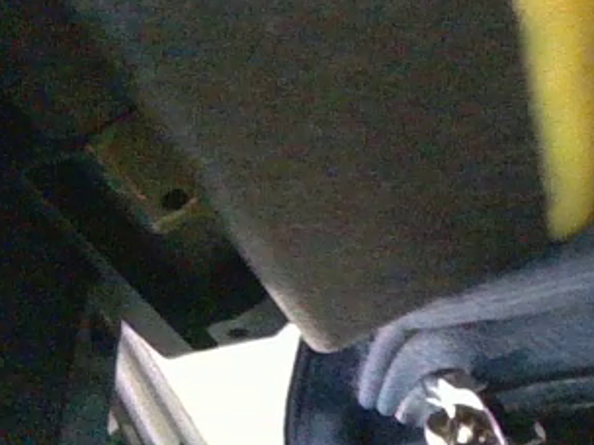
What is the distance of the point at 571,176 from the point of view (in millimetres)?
74

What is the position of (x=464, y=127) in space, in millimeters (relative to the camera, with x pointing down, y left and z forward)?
(-9, -15, 69)

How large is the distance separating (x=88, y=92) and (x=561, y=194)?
46 mm

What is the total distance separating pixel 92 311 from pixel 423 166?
40 mm

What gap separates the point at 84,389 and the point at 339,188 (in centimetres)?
3.5

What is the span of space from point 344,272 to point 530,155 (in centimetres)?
2.4

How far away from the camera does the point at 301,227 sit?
0.257 ft

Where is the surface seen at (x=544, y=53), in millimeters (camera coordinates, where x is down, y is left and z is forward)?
(-14, -21, 63)

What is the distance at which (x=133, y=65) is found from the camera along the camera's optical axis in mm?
64

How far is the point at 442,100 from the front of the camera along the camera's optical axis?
6.6 centimetres

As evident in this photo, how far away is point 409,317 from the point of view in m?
0.096

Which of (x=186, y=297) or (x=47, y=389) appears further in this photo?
(x=186, y=297)

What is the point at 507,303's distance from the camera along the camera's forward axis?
0.086 metres

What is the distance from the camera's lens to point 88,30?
6.3 centimetres

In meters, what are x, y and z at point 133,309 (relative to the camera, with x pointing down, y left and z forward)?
(0.010, 0.019, 0.095)

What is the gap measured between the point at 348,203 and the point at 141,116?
0.83 inches

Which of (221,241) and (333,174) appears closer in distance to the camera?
(333,174)

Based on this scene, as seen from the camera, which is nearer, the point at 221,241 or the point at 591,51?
the point at 591,51

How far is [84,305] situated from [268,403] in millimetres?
309

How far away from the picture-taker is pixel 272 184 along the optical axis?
74mm

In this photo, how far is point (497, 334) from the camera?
90 mm
